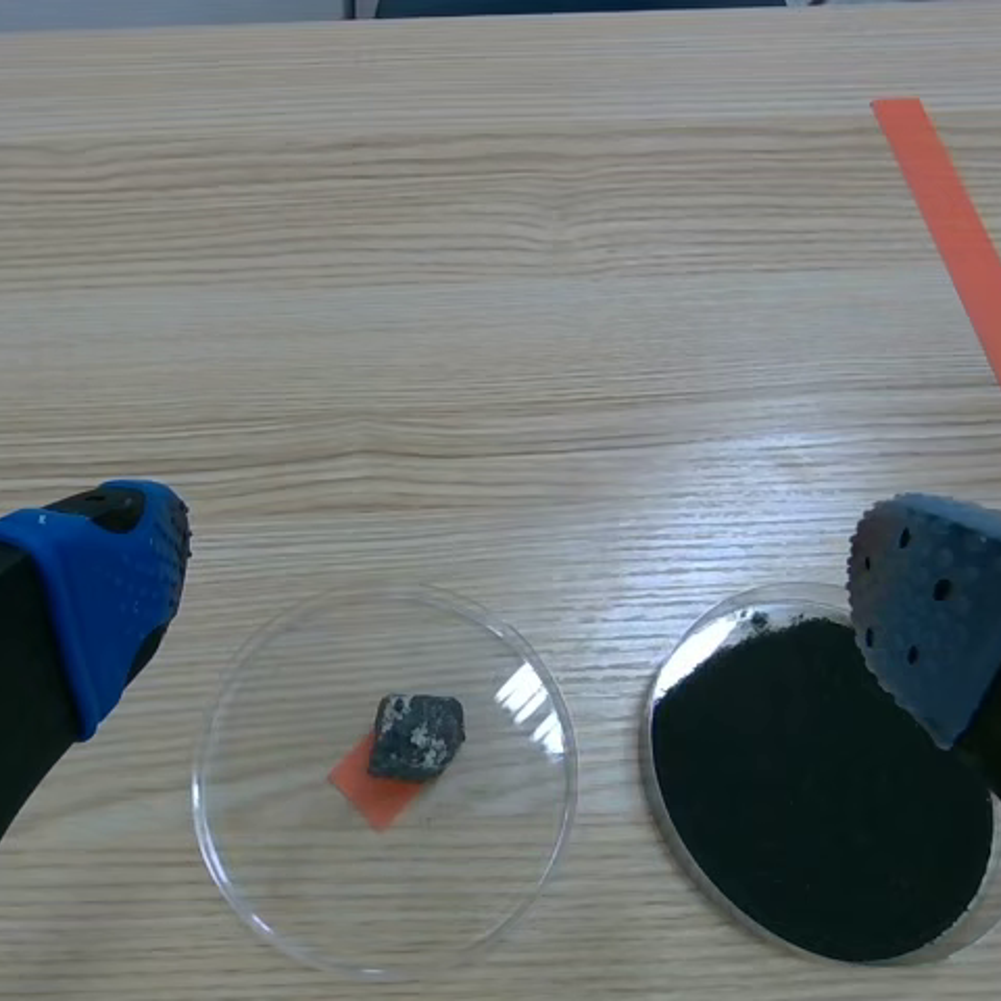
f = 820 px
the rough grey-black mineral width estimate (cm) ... 2
